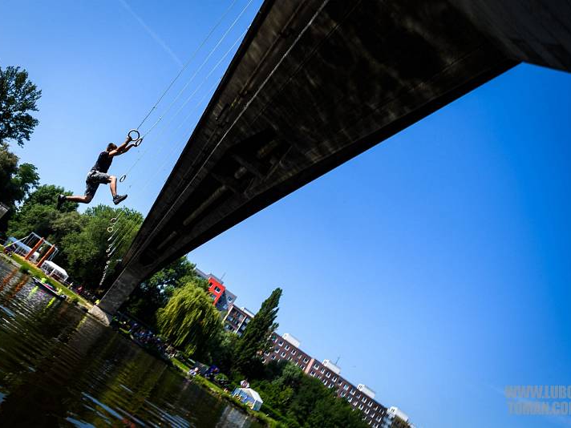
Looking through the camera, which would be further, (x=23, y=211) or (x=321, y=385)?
(x=321, y=385)

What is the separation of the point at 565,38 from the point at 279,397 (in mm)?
73661

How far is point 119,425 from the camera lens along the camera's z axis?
5.71 metres

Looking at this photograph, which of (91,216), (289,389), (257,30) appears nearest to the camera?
(257,30)

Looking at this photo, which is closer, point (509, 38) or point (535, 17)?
point (535, 17)

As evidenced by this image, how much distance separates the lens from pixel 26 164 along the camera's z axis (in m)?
62.0

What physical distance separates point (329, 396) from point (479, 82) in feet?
268

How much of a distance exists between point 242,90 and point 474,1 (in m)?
6.26

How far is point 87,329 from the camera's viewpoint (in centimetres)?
1814

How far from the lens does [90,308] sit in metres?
31.1

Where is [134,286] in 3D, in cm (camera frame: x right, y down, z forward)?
(-1380, 661, 3363)

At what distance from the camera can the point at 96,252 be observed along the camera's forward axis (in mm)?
46320

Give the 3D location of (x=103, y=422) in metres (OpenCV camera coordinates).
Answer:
(-2.63, 3.02, 5.32)

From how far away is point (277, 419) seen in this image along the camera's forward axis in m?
60.3

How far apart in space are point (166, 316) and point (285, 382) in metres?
46.0

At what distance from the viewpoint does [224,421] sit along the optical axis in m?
17.6

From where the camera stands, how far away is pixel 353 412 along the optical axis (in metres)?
76.7

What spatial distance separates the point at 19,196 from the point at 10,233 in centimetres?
1138

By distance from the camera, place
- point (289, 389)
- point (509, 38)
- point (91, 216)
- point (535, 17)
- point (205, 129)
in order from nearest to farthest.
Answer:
point (535, 17), point (509, 38), point (205, 129), point (91, 216), point (289, 389)

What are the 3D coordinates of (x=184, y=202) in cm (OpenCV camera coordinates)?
(-468, -54, 1705)

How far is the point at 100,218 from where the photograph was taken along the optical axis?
50.7 metres

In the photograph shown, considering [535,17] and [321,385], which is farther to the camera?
[321,385]

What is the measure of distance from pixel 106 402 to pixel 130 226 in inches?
1908
